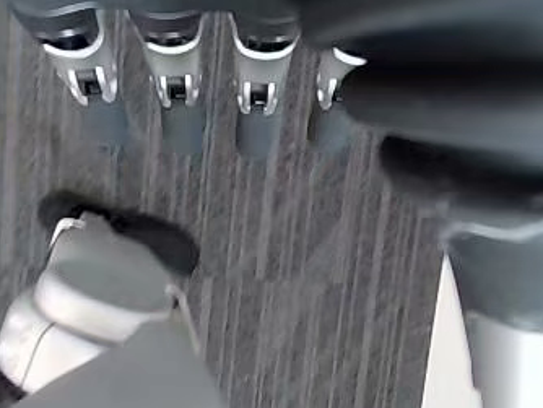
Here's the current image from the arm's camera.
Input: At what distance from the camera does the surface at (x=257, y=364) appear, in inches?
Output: 25.3 inches
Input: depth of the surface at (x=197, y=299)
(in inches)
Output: 24.4 inches
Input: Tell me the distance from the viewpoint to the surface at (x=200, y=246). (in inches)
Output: 24.4 inches
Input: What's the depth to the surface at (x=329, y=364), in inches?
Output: 26.3 inches
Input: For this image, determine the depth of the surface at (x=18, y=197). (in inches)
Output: 22.2 inches
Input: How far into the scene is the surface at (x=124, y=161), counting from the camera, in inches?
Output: 23.4 inches
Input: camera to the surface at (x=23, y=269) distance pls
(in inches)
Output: 22.3 inches
